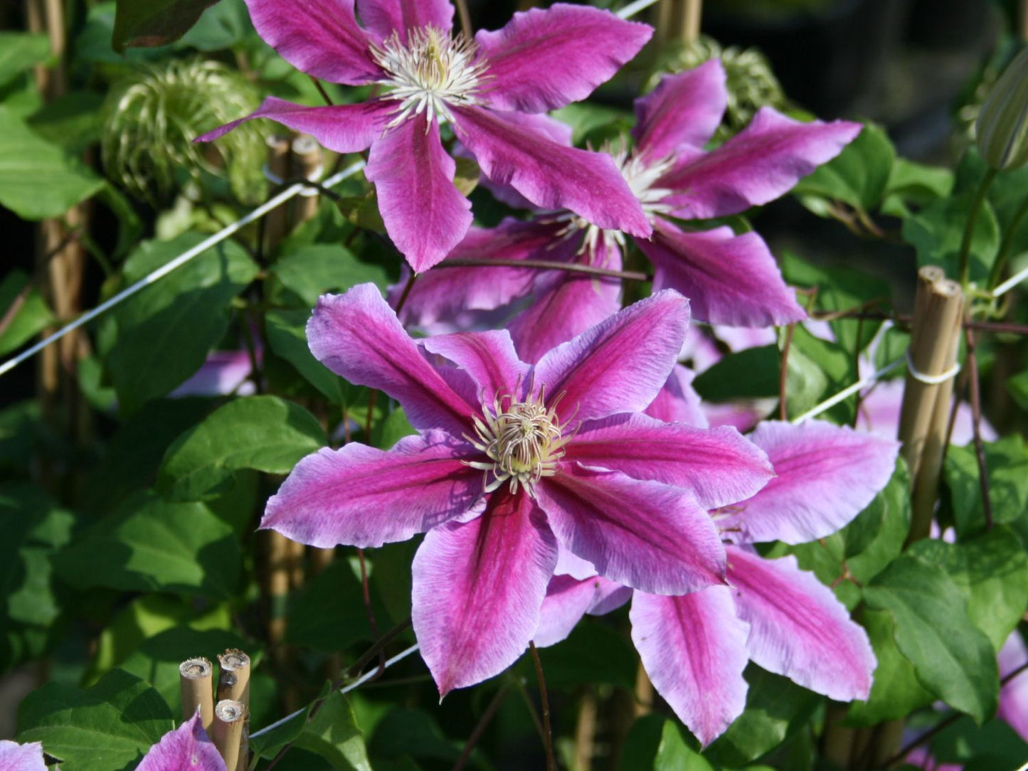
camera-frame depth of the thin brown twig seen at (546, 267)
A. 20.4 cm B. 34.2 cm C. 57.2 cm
C.
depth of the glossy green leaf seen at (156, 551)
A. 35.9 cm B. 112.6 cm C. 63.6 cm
C.
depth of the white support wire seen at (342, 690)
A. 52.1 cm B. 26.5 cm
A.
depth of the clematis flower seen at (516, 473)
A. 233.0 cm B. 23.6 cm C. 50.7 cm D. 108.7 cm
C.
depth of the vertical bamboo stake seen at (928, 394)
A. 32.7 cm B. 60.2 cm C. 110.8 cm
B.
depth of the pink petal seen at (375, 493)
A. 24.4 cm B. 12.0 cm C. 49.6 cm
C.
